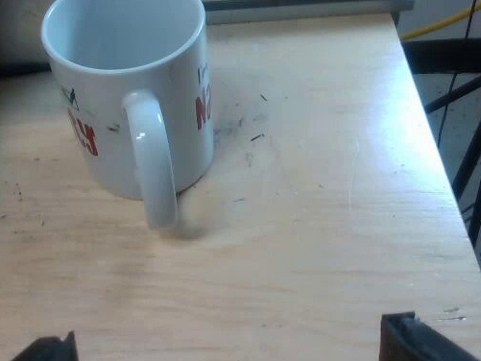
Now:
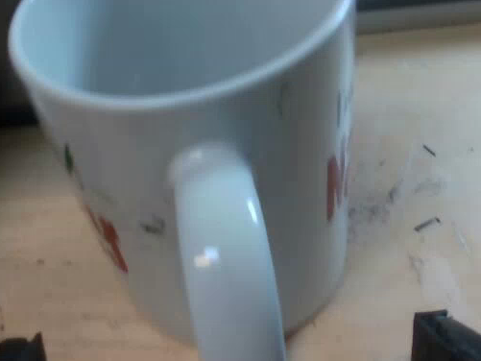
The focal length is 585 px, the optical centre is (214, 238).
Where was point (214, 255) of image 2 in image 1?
[144, 135]
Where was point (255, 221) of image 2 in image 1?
[161, 122]
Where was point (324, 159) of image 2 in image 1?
[193, 98]
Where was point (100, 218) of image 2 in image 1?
[85, 125]
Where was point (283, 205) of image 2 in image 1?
[175, 119]
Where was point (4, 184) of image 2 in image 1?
[5, 114]
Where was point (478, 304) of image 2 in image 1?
[276, 176]
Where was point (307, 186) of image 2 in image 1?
[186, 111]
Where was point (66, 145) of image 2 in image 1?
[72, 89]
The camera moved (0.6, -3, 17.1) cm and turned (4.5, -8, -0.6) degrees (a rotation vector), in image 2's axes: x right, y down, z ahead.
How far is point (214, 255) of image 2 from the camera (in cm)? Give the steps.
Same point in image 1: (144, 135)
Lens distortion: small
Without the rotation = (144, 135) rotated by (-4.5, 8, 0.6) degrees = (227, 182)
Disparity in y = 182 - 255 = -73 px
Pixels from centre = 182 - 238 = -56 px
Depth = (focal length * move down - pixels from centre * move ahead) / disparity = (585 * (-3) - (-56) * 17.1) / (-73) = (-1755 - (-957.6)) / (-73) = -797.4 / (-73) = 10.9 cm
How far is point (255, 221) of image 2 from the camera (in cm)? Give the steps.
Same point in image 1: (161, 122)
Lens distortion: small
Without the rotation = (161, 122) rotated by (-4.5, 8, 0.6) degrees = (244, 169)
Disparity in y = 169 - 221 = -52 px
Pixels from centre = 169 - 238 = -69 px
Depth = (focal length * move down - pixels from centre * move ahead) / disparity = (585 * (-3) - (-69) * 17.1) / (-52) = (-1755 - (-1179.9)) / (-52) = -575.1 / (-52) = 11.1 cm
